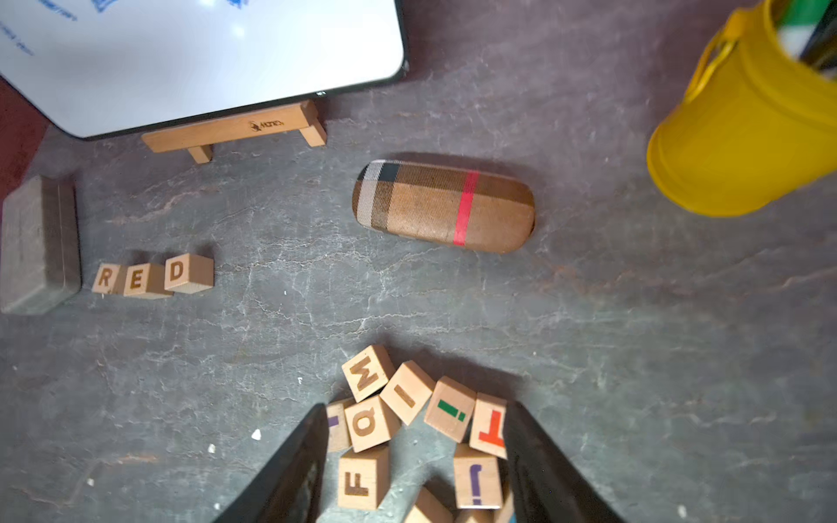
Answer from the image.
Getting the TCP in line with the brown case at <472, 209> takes five centimetres to the right and one centimetre up.
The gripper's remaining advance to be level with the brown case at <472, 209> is sixteen centimetres.
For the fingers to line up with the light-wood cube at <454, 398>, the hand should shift three centimetres to the right.
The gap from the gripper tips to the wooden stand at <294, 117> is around twenty-eight centimetres.
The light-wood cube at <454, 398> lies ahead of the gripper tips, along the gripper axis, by eight centimetres.
